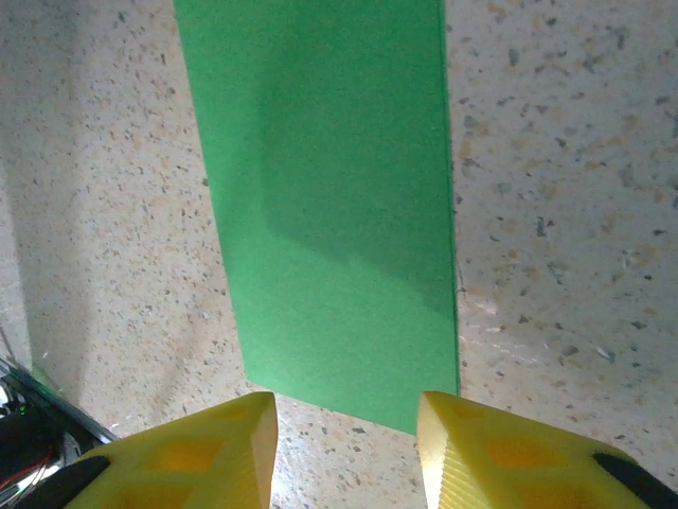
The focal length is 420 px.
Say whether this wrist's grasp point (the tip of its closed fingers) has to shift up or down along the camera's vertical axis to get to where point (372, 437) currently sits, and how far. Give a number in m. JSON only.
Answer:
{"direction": "down", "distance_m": 0.030}

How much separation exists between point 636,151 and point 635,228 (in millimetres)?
16

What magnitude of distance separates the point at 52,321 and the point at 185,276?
0.212 meters

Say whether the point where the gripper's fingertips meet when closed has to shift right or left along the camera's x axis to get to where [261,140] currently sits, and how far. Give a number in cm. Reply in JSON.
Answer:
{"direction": "left", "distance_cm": 2.8}

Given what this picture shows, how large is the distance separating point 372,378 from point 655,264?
0.087 m

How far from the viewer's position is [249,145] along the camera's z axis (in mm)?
143

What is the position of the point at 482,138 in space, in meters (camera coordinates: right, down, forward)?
(0.033, -0.028, 0.097)

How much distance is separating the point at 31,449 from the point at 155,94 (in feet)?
1.256

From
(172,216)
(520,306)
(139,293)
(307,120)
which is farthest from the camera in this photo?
(139,293)

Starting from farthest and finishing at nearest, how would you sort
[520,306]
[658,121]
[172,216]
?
[172,216], [520,306], [658,121]

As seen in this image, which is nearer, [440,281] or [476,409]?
[476,409]

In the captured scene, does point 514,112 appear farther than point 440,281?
No

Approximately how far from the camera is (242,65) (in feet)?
0.440

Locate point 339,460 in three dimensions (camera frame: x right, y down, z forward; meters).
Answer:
(0.000, 0.080, 0.163)

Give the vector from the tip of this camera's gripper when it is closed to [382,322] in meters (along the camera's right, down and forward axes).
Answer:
(0.012, -0.014, 0.038)

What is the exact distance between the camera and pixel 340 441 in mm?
160

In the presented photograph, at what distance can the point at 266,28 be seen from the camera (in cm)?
12.4

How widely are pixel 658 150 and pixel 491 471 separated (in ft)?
0.223

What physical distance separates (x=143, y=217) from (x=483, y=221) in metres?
0.161

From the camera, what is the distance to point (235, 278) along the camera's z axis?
16.9 centimetres

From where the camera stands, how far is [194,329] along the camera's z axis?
20.0 cm

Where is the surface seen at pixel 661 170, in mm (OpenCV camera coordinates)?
(62, -17, 80)

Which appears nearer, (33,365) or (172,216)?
(172,216)

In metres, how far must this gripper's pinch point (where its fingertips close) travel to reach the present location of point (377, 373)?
0.047

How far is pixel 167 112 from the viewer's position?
16.4 centimetres

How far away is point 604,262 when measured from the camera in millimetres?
90

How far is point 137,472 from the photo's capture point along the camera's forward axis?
60mm
